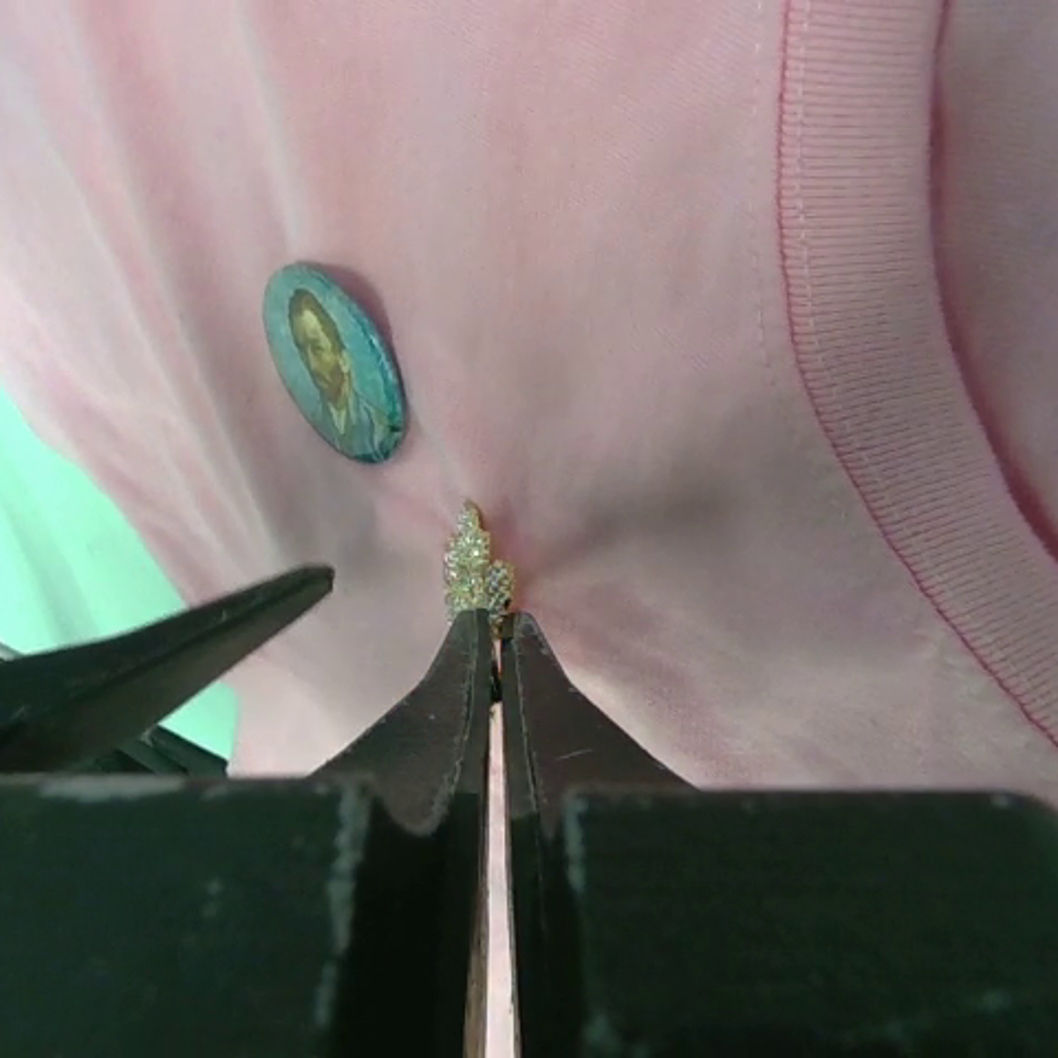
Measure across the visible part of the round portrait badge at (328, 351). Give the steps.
Physical span: about 4.4 cm
Edge pixels: (281, 269), (388, 457)
Apparent span = sqrt((388 - 281)^2 + (457 - 269)^2) = 216 px
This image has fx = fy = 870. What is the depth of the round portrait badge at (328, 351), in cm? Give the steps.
Distance from the camera = focal length * physical span / apparent span = 870 * 4.4 / 216 = 17.7 cm
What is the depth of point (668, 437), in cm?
12.5
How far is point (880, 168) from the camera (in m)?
0.09
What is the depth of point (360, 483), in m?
0.19
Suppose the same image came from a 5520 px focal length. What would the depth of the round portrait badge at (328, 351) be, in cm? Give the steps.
Distance from the camera = focal length * physical span / apparent span = 5520 * 4.4 / 216 = 112.4 cm
